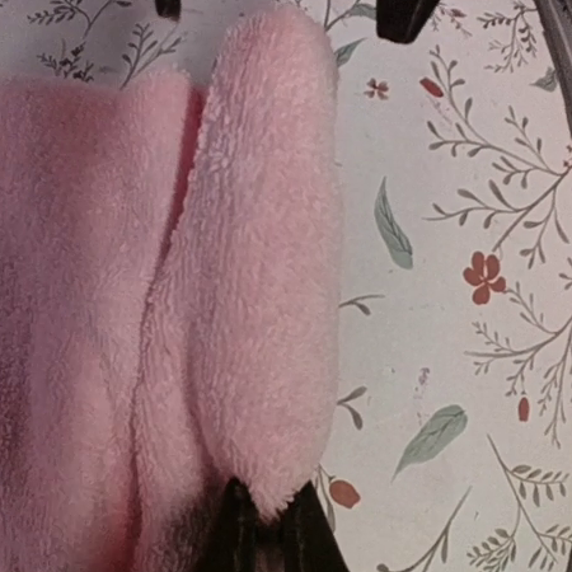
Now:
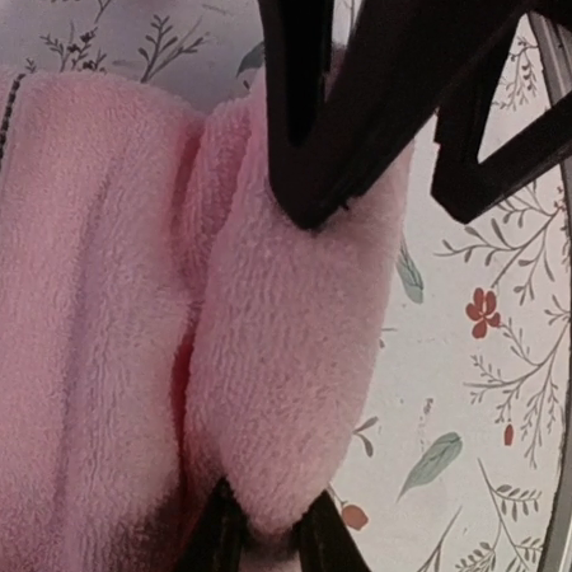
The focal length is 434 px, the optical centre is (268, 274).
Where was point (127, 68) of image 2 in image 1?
[112, 73]
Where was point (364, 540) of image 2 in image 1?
[356, 521]
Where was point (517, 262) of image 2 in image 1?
[523, 224]
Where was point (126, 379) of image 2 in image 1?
[90, 336]
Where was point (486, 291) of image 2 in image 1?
[486, 255]
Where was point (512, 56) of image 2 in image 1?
[508, 20]
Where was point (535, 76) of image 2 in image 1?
[535, 38]
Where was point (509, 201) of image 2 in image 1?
[509, 162]
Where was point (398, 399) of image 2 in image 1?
[388, 369]
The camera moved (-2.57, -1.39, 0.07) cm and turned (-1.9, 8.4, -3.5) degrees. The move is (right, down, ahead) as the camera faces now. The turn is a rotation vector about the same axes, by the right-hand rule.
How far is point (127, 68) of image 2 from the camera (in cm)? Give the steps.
In image 1: (112, 73)
Lens distortion: too large to triangulate
Depth ≈ 12.9 cm
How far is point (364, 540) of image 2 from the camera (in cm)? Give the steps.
In image 1: (356, 521)
Lens distortion: too large to triangulate
Depth ≈ 11.8 cm
